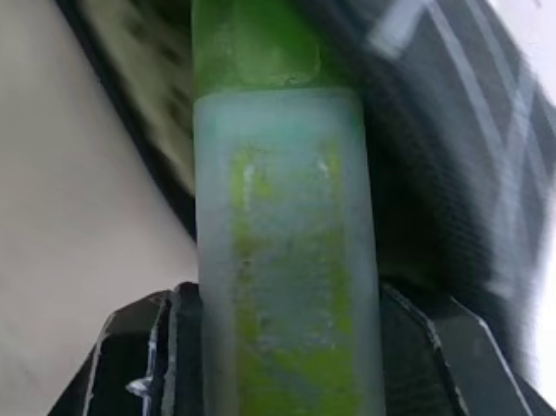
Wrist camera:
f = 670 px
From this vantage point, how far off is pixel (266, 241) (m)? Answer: ~0.089m
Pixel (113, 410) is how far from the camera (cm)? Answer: ~6.5cm
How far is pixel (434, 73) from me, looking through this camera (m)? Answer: ~0.091m
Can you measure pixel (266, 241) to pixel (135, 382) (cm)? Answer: ~2.8cm
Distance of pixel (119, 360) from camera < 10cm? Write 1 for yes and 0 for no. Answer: 1
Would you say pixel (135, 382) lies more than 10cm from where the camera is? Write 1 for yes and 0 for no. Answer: 0
